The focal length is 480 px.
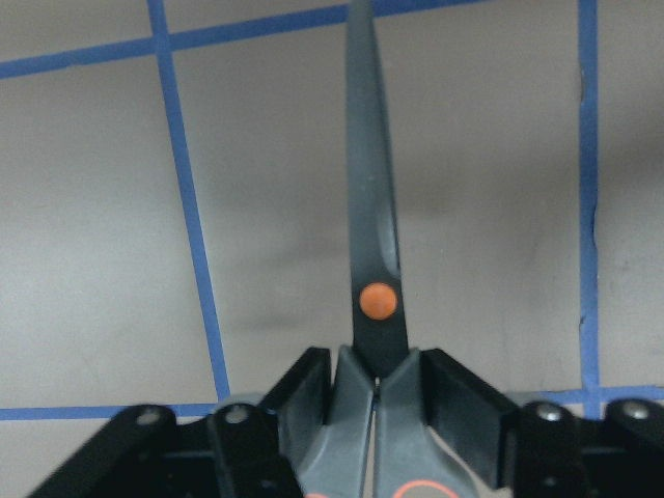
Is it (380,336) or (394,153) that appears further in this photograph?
(394,153)

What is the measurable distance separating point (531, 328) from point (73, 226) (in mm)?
305

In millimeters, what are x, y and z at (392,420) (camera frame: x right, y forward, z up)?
(15, 130, -47)

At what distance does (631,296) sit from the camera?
28.4cm

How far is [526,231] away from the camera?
286 mm

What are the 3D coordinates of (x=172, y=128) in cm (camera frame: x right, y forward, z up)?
(-10.4, 30.4, 7.6)

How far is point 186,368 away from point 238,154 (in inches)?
5.89

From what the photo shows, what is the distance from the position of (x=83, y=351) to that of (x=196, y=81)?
0.20 meters

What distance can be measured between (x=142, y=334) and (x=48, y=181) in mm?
121

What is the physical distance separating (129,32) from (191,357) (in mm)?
212

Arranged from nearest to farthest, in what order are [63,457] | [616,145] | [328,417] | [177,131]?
1. [328,417]
2. [616,145]
3. [177,131]
4. [63,457]

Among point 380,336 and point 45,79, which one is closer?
point 380,336

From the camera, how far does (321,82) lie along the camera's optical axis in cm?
28.7

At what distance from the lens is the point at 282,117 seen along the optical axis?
11.56 inches

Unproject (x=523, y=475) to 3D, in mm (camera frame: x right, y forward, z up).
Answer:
(32, 82, -39)

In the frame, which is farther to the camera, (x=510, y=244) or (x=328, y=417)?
(x=510, y=244)

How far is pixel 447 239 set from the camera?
292 mm

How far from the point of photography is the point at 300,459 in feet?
0.39

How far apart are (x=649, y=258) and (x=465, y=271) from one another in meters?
0.11

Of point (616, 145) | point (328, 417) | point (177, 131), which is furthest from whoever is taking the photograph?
point (177, 131)

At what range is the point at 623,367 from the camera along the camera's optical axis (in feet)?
0.96

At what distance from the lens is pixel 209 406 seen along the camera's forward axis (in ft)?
1.08

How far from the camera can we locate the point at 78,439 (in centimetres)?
34.7
